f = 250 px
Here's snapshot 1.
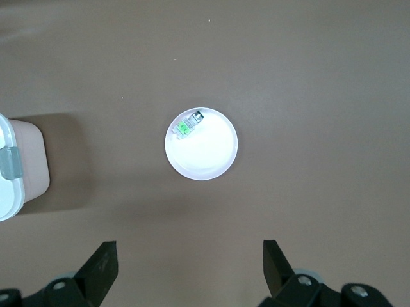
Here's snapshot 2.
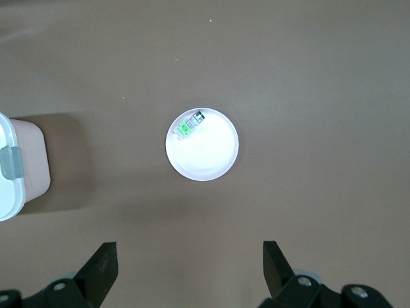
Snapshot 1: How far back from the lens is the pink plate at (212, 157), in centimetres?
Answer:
64.4
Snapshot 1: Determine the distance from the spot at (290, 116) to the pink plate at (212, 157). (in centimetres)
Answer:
23.0
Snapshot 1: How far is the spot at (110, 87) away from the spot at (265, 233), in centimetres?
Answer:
56.3
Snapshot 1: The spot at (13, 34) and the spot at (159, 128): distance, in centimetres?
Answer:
44.5
